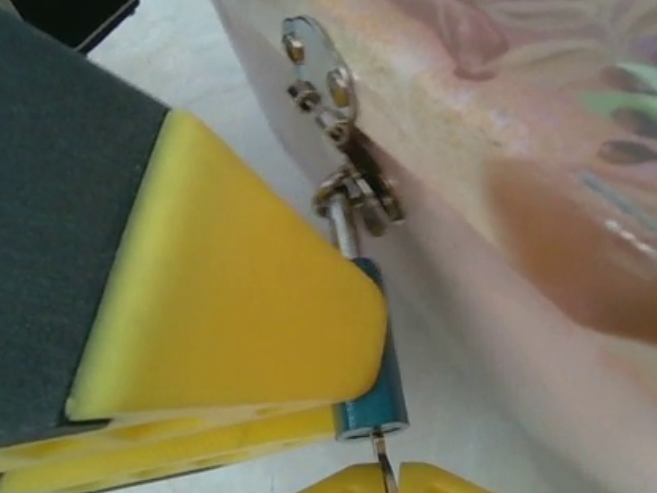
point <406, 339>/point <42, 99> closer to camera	Point <42, 99>
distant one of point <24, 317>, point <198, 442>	Point <198, 442>
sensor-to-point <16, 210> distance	6.3 centimeters
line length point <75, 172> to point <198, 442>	5.2 centimeters
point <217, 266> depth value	6.9 centimeters
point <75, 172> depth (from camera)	6.5 centimeters
